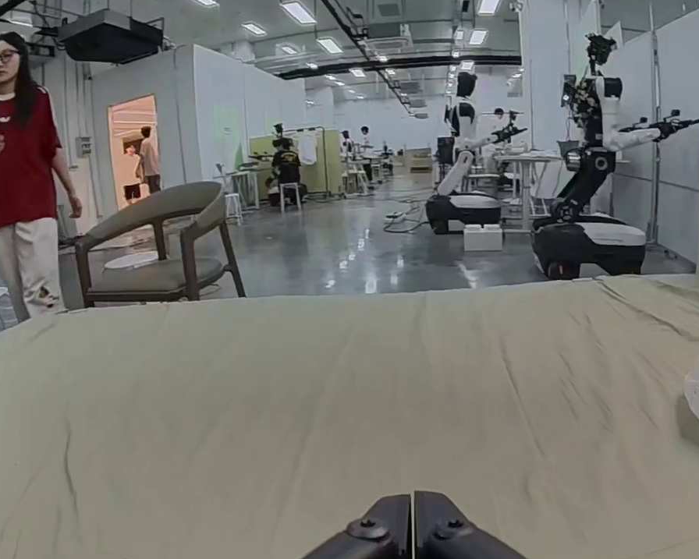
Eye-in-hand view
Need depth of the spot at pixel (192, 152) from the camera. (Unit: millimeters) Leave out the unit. 6774
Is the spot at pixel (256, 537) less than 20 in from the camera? yes
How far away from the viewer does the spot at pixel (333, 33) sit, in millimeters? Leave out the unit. 7353
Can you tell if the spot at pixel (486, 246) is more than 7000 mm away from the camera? no
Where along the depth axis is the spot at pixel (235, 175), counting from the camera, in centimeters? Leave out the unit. 704.8
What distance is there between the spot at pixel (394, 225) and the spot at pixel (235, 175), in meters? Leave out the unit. 3.468
